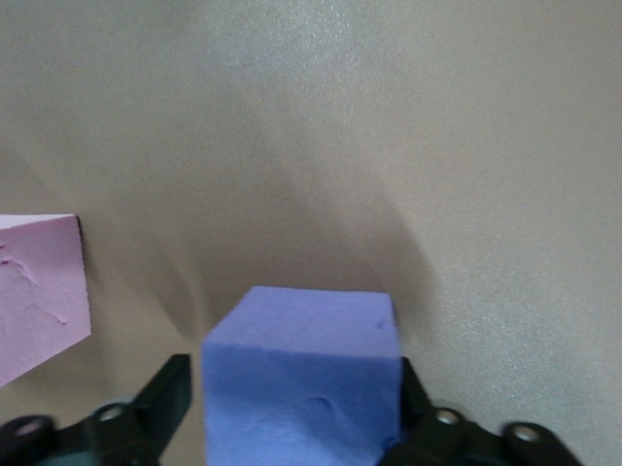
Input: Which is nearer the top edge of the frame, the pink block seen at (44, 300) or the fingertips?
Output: The pink block seen at (44, 300) is closer to the top edge than the fingertips.
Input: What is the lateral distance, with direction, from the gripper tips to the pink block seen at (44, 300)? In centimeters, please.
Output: Looks like 10.5 cm left.
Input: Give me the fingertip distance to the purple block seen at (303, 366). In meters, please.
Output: That's about 0.063 m.
